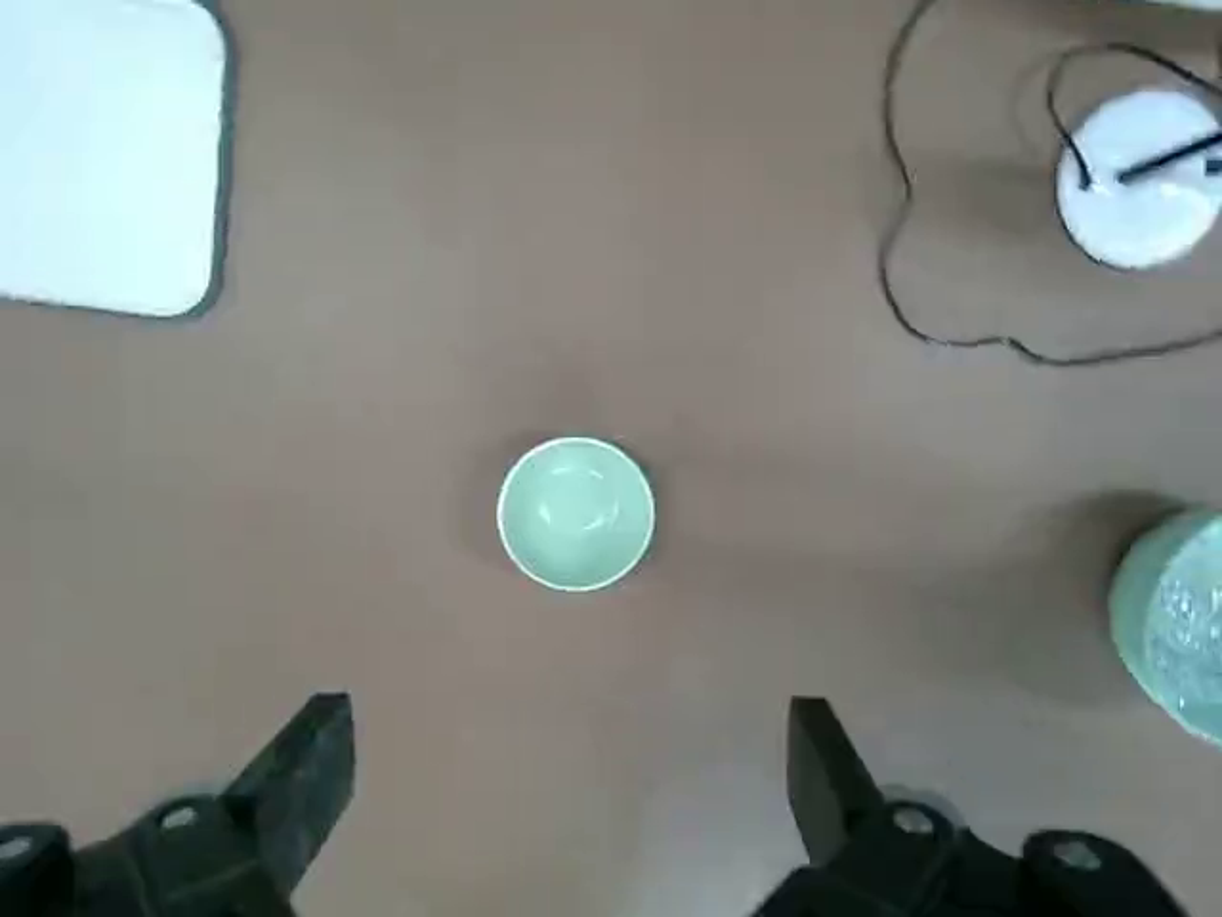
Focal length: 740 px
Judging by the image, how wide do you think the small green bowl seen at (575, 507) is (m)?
0.124 m

